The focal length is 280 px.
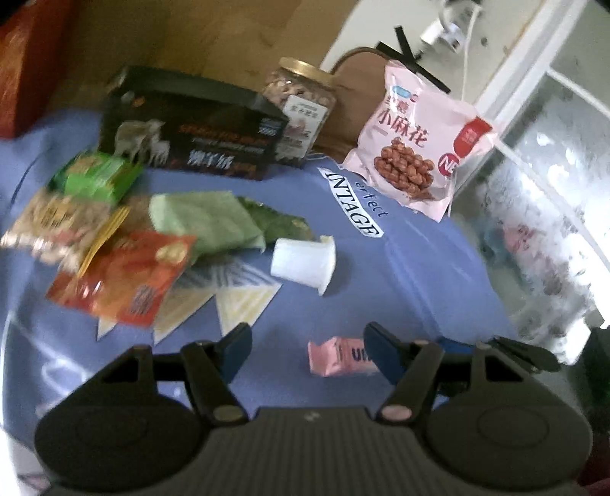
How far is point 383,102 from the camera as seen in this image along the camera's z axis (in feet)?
1.39

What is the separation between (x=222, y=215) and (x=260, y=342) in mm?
92

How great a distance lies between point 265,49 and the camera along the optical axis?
1.088 feet

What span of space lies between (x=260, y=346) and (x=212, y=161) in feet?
0.66

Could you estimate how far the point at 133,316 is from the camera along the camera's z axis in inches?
4.79

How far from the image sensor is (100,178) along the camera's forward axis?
169 millimetres

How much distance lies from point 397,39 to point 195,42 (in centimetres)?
33.9

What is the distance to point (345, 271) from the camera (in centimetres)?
26.7

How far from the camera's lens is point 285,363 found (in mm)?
172

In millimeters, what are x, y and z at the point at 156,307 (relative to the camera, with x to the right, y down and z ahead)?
(-80, 23, 129)

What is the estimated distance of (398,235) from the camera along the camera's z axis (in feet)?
1.13

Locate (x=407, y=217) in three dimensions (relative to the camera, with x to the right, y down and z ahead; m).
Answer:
(0.154, -0.072, 0.439)

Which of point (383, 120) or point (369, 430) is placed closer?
point (369, 430)

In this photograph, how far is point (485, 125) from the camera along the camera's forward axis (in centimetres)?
38.5

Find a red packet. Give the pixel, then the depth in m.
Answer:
(126, 278), 0.129 m

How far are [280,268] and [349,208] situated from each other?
19.3 cm

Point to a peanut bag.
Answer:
(49, 225)

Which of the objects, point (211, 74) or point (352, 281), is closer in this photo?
point (352, 281)

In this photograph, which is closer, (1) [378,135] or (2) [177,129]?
(2) [177,129]
